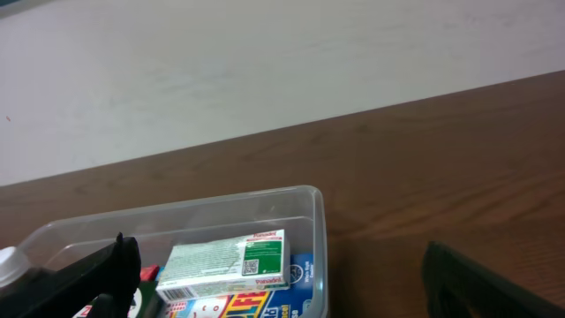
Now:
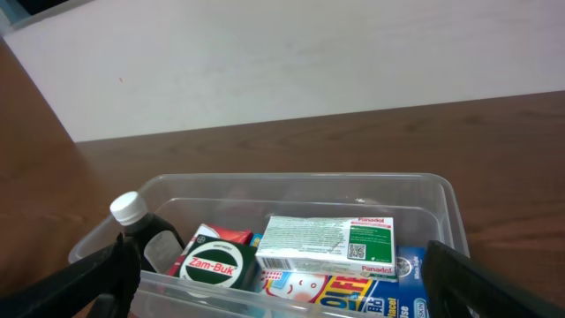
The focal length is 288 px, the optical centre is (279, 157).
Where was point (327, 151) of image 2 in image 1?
[239, 172]
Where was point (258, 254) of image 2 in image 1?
[158, 288]
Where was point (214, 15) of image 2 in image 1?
[111, 46]
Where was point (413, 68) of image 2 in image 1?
[310, 87]
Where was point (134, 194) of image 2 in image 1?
[11, 250]
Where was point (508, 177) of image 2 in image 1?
[388, 176]
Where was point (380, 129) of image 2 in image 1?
[288, 145]
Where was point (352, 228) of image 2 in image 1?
[248, 245]
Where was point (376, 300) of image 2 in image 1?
[271, 310]
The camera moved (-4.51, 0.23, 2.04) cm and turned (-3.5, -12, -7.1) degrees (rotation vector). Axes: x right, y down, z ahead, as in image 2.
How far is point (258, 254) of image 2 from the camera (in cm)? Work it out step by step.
In image 1: (158, 288)
Lens distortion: small
With the camera's turn undone = (158, 288) rotated by (3.5, 12, 7.1) degrees = (213, 249)
Shift in x = 213 − 258 = -45 px
Pixels from centre = 213 − 279 = -66 px
Depth = (focal length × move right − pixels from centre × move ahead) ÷ shift = (288 × (-4.51) − (-66) × 2.04) ÷ (-45) = (-1298.88 − (-134.64)) ÷ (-45) = -1164.24 ÷ (-45) = 25.9 cm
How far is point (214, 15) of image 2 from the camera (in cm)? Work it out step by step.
In image 1: (111, 46)
Lens distortion: small
With the camera's turn undone = (111, 46) rotated by (3.5, 12, 7.1) degrees = (195, 21)
Shift in x = 195 − 214 = -19 px
Pixels from centre = 195 − 279 = -84 px
Depth = (focal length × move right − pixels from centre × move ahead) ÷ shift = (288 × (-4.51) − (-84) × 2.04) ÷ (-19) = (-1298.88 − (-171.36)) ÷ (-19) = -1127.52 ÷ (-19) = 59.3 cm
